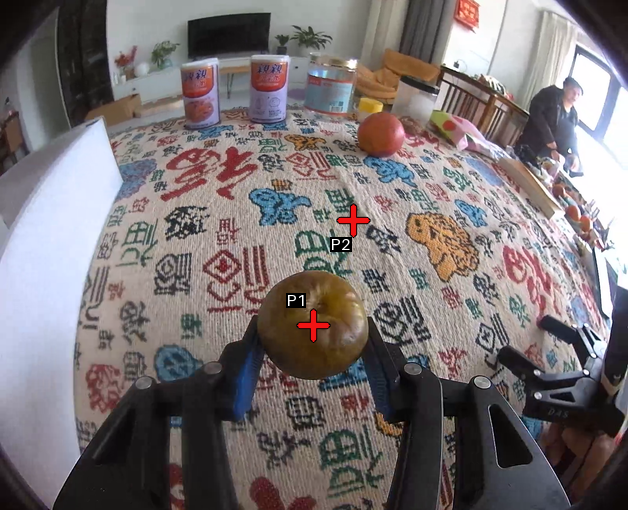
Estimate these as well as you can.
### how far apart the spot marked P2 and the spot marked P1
roughly 0.163 metres

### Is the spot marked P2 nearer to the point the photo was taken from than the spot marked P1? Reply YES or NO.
NO

